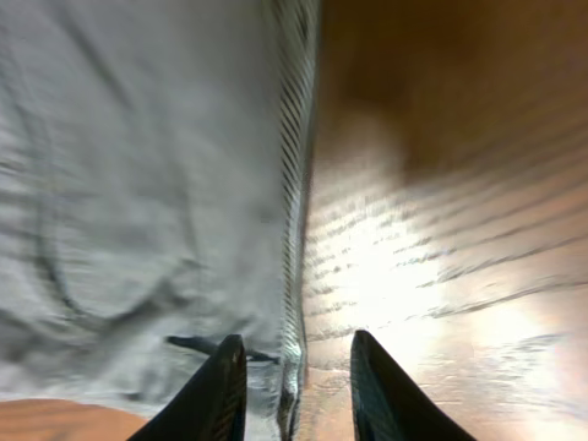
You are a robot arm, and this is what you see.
<question>Is the gripper more to the left than the grey cloth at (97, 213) is? Reply YES or NO.</question>
<answer>NO</answer>
<question>Along the approach axis, how far is the grey cloth ahead of the jaws? Tell me briefly.</question>
<answer>The grey cloth: 8.4 centimeters.</answer>
